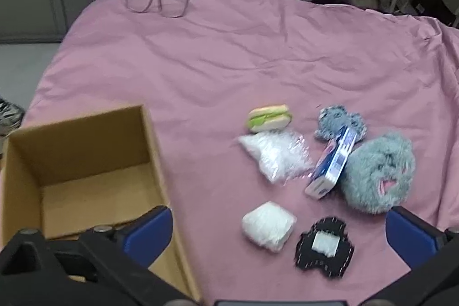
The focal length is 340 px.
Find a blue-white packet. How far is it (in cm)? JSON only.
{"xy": [331, 164], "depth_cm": 35.0}
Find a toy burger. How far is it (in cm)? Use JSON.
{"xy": [270, 117], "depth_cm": 41.1}
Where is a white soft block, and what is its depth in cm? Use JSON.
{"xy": [267, 226], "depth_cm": 32.7}
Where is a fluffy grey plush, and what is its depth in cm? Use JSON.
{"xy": [377, 173], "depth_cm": 34.6}
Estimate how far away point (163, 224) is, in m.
0.125
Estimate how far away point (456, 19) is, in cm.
111.1
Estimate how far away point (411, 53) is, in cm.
62.5
